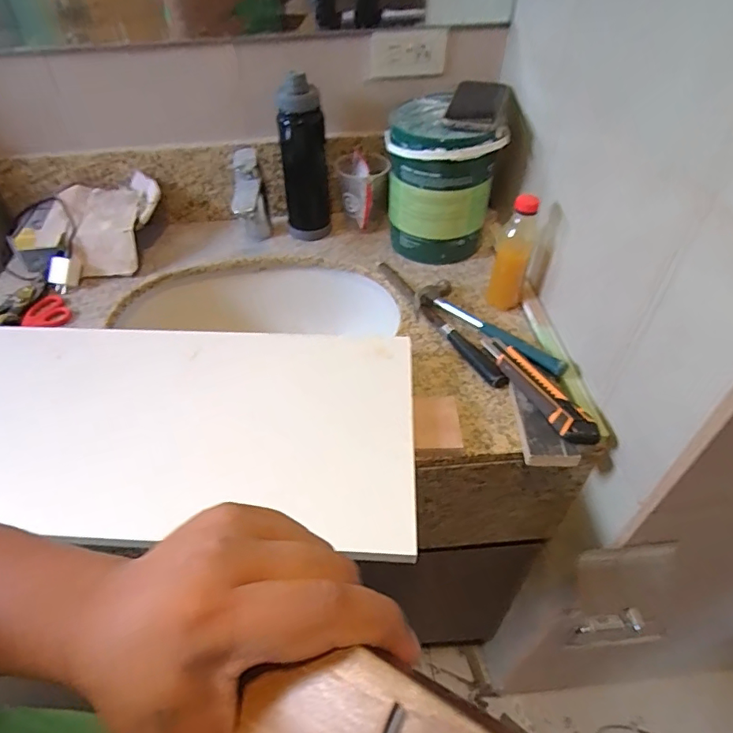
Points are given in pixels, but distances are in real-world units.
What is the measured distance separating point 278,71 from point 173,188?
28.1cm

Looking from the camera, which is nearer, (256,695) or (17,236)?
(256,695)

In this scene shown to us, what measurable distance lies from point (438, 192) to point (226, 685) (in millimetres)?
754

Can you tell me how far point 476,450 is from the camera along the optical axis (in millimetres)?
628

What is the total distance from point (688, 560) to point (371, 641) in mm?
712

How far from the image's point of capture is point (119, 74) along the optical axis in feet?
2.82

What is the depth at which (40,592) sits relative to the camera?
0.23 metres

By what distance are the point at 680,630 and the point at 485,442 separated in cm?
62.4

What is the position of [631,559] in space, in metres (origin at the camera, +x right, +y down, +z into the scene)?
(0.328, 0.240, 0.653)

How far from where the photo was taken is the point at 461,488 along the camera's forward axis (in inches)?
26.67

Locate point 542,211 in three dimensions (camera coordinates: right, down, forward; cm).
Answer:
(25.5, -22.7, 76.0)

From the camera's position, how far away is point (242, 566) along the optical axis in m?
0.19

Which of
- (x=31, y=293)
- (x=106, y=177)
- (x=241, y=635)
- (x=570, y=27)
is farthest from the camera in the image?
(x=106, y=177)

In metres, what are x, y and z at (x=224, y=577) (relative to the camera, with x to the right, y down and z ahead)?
(-0.051, 0.076, 0.180)

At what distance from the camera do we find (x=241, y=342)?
0.71 m

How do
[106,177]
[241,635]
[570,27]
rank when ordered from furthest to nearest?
[106,177], [570,27], [241,635]

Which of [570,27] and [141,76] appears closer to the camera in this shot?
[570,27]

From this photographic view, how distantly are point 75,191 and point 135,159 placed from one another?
13.0 centimetres

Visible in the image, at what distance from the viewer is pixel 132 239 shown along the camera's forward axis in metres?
0.86

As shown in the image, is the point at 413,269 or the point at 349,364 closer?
the point at 349,364

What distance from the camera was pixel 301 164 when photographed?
0.89 metres

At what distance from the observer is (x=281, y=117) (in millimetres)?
821

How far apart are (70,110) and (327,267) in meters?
0.57
